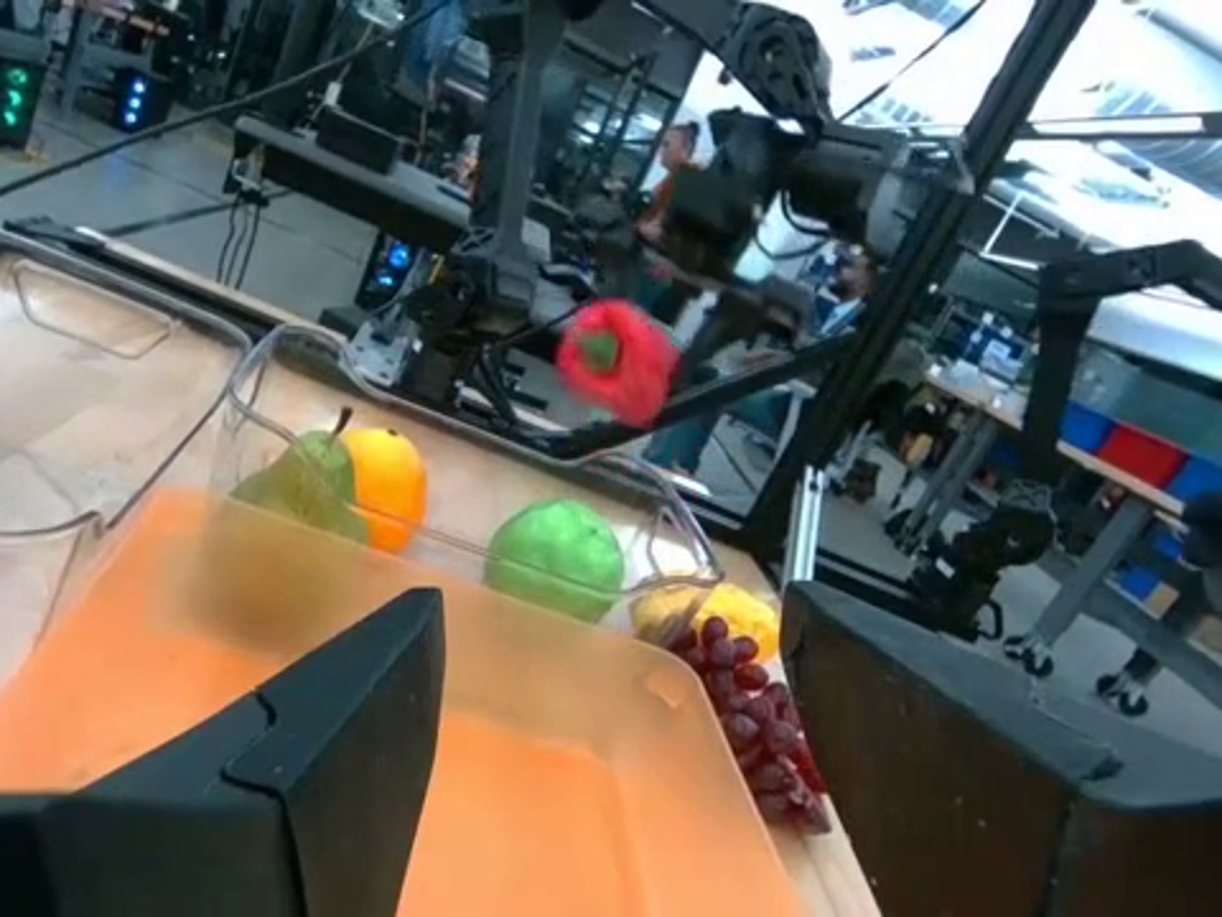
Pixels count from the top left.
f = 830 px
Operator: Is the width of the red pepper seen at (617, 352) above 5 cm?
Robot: Yes.
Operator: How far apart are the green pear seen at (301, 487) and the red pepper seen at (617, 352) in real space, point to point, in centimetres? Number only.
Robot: 20.6
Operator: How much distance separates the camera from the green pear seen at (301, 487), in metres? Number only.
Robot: 0.367
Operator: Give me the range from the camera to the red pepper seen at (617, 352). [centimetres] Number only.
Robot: 48.4
